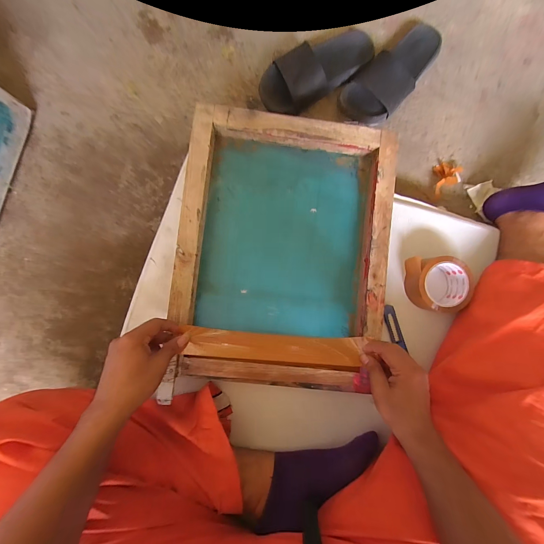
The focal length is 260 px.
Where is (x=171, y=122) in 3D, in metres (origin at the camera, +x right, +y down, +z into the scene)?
(-0.213, -0.318, 0.548)

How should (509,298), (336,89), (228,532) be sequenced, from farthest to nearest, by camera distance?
(336,89) > (509,298) > (228,532)

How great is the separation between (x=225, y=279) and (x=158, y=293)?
0.406 feet

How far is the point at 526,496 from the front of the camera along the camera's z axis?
0.30 m

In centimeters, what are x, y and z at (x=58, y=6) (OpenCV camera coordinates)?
(-44.1, -54.9, 53.6)

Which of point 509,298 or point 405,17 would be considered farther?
point 405,17

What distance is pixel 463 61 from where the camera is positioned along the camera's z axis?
59.3 cm

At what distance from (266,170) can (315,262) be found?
203 millimetres

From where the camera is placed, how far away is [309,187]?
499 mm

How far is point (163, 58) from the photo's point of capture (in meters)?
0.56

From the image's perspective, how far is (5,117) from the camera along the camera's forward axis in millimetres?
482

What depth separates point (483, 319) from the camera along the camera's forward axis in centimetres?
43.4

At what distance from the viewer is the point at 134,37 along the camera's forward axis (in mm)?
553

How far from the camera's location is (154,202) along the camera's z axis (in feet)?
1.79

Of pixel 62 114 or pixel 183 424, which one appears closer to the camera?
pixel 183 424

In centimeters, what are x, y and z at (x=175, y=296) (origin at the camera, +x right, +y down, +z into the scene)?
(-16.3, 4.1, 43.6)

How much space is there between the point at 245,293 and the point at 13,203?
0.50m

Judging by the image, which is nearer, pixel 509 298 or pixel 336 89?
pixel 509 298

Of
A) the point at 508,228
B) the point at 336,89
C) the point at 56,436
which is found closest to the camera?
the point at 56,436

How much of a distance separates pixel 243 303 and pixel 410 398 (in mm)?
297

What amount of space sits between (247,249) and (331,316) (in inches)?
8.05

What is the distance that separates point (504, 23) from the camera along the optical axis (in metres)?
0.60

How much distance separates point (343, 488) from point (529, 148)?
0.82 m
